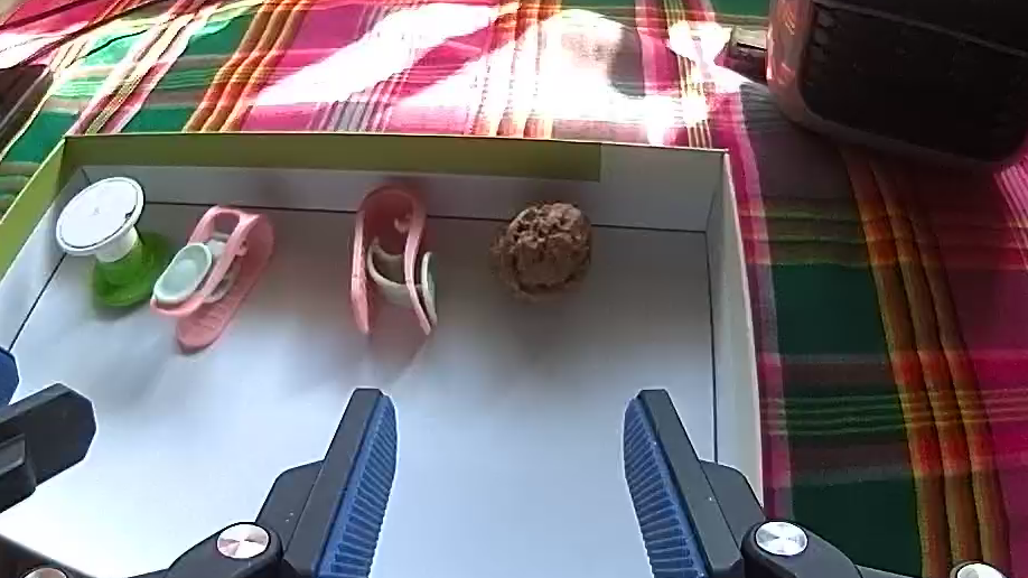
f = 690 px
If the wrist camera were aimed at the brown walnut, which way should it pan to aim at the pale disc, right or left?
Left.

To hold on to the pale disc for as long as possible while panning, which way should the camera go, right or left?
Left.

